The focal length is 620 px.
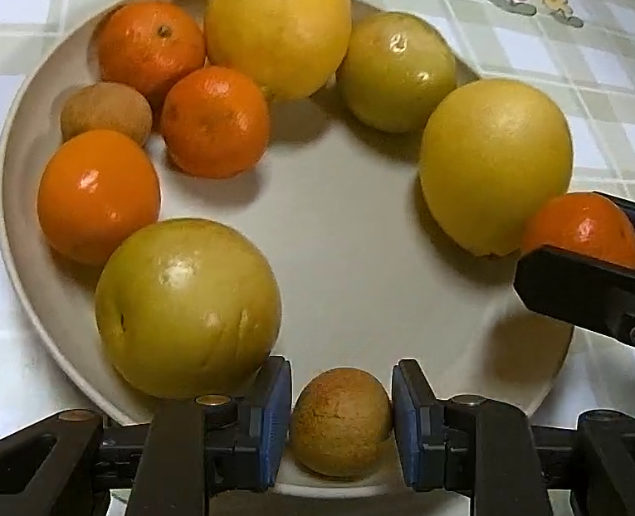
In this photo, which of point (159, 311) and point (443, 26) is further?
point (443, 26)

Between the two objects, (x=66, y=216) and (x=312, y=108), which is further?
(x=312, y=108)

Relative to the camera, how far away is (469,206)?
0.20m

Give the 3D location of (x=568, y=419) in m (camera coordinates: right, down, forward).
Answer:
(0.090, 0.059, 0.207)

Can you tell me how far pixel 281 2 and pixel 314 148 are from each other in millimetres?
56

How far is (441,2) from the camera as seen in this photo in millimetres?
316

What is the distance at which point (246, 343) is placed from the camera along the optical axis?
14.2 cm

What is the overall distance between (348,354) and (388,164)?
0.264 ft

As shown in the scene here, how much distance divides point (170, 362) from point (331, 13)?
13.2cm

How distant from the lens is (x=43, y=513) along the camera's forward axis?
0.220ft

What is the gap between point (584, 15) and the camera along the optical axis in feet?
1.20

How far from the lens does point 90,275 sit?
172 millimetres

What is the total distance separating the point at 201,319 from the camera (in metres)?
0.14

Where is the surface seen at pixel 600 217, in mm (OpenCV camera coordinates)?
(81, -11, 166)

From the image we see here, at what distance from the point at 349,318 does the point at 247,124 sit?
0.227ft

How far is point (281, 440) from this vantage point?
0.13 meters

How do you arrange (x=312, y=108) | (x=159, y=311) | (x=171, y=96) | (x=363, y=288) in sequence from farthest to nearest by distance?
1. (x=312, y=108)
2. (x=363, y=288)
3. (x=171, y=96)
4. (x=159, y=311)

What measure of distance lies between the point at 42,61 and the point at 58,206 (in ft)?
0.19

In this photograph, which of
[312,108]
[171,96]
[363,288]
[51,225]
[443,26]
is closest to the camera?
[51,225]

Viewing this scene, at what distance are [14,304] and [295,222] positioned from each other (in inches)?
3.76

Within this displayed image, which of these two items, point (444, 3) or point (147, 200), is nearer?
point (147, 200)

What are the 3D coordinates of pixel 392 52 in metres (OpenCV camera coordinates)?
(0.027, -0.074, 0.216)

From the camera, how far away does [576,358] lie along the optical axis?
222mm
